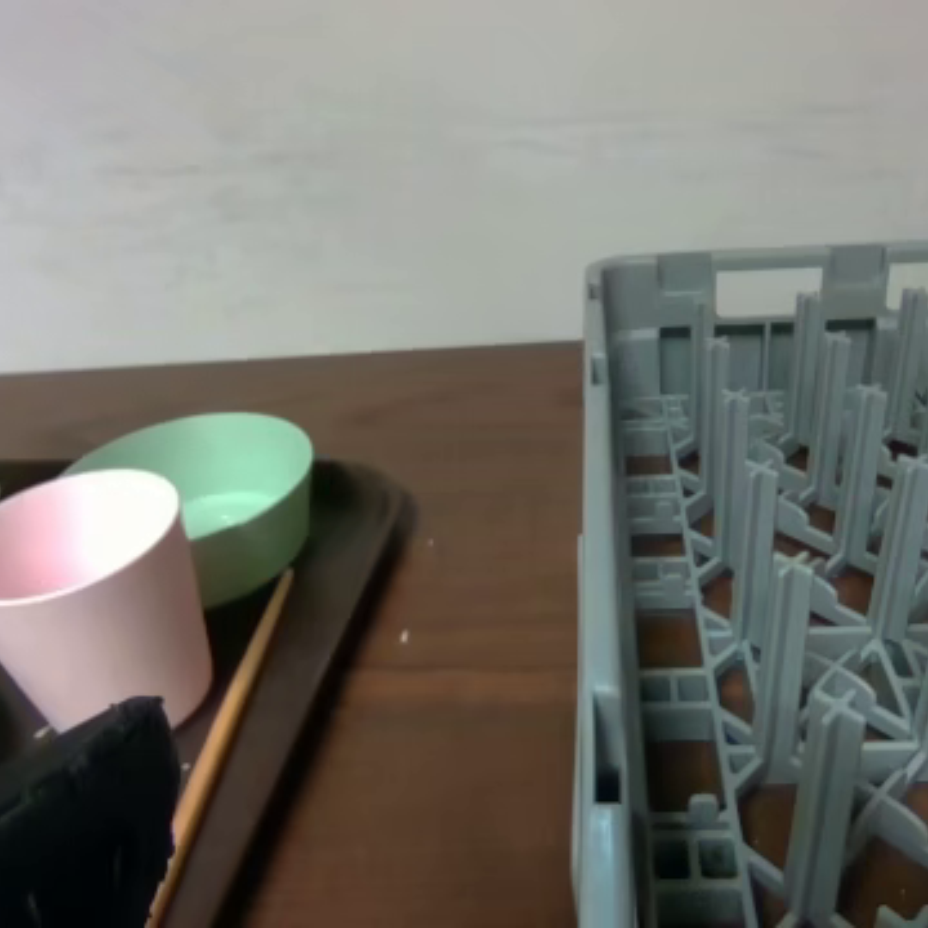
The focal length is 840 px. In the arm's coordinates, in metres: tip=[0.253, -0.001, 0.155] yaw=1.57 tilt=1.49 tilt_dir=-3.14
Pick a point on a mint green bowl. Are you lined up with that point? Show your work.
Mint green bowl: at (235, 454)
Where the gripper would land if lowered straight down: below the picture
Offset right in the picture ≈ -0.186 m
Offset up in the picture ≈ 0.313 m
Picture right, in the arm's axes = (cos(yaw), sin(yaw)) = (cos(1.57), sin(1.57)) = (0.001, 1.000)
Picture up, in the arm's axes = (-sin(yaw), cos(yaw)) = (-1.000, 0.001)
Move = offset right * picture right + offset up * picture up = -0.186 * (0.001, 1.000) + 0.313 * (-1.000, 0.001) = (-0.313, -0.186) m
Goal = tip + move = (0.253, -0.001) + (-0.313, -0.186) = (-0.060, -0.187) m
Length of the move = sqrt((-0.313)^2 + (-0.186)^2) = 0.364 m
Lined up (within 0.02 m)? 0.364 >= 0.02, so no
